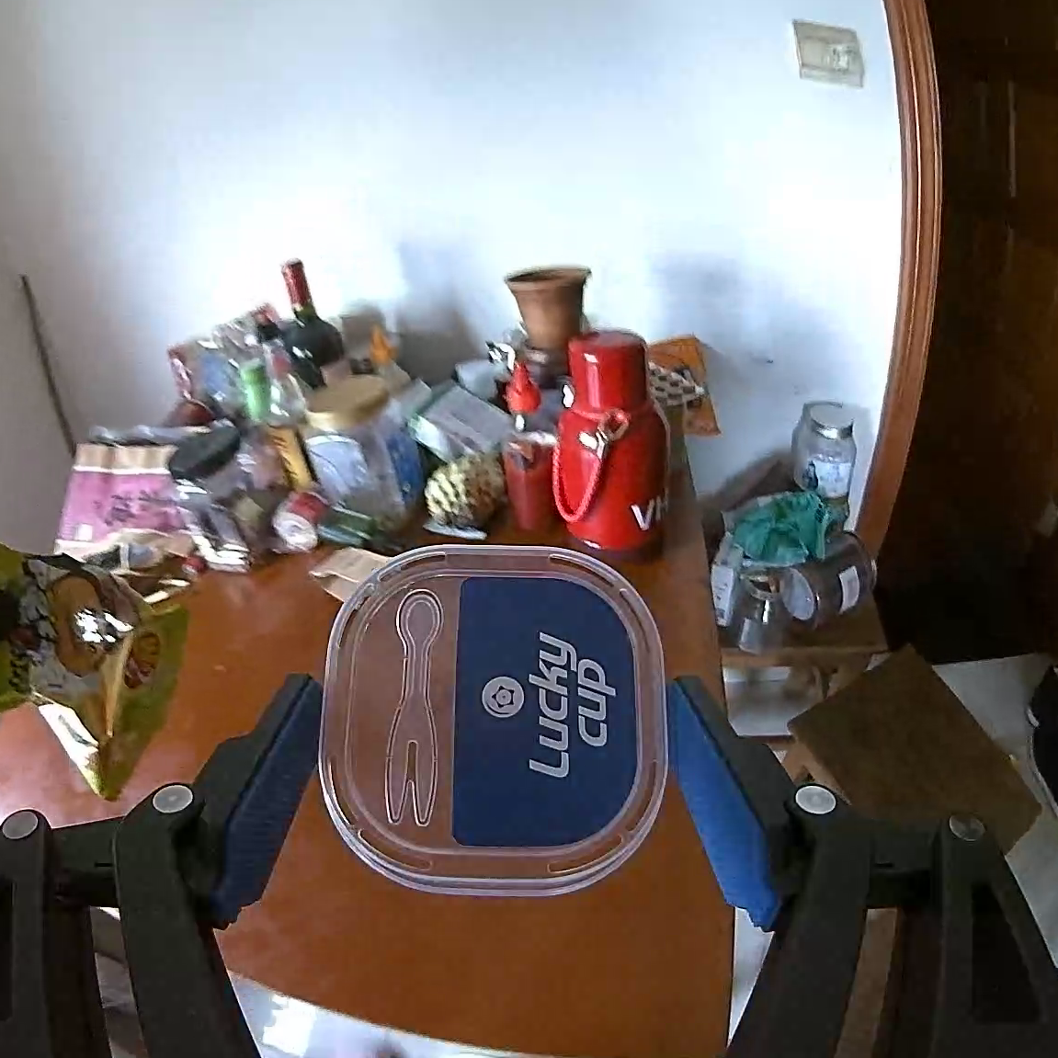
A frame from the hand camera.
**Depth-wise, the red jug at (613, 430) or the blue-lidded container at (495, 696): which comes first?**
It looks like the blue-lidded container is nearer.

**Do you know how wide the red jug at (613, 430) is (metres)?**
roughly 0.093 m

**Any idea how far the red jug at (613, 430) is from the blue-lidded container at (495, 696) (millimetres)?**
361 mm or so.

